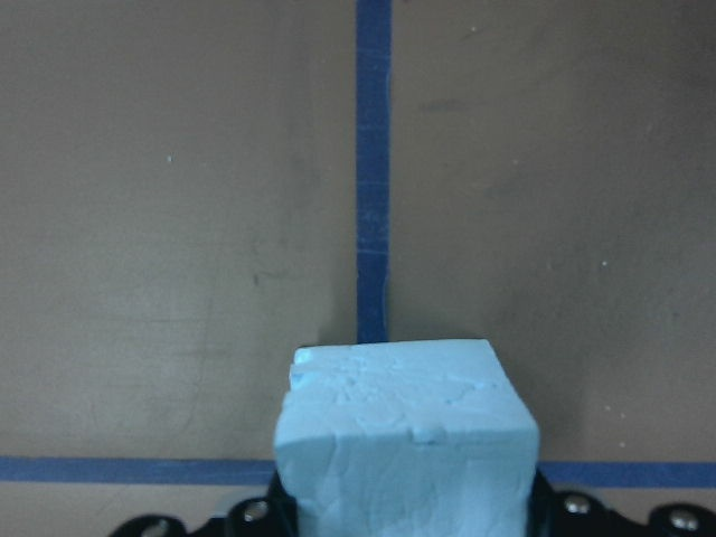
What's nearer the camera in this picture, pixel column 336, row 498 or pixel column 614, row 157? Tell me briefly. Pixel column 336, row 498 sits closer.
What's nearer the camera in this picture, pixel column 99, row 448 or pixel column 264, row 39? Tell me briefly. Pixel column 264, row 39 sits closer.
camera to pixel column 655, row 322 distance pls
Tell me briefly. 16.5 cm.
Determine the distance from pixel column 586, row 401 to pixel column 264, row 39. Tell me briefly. ~15.1 cm
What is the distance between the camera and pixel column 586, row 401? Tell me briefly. Approximately 17.1 cm.
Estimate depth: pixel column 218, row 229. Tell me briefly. I'd estimate 16.1 cm.
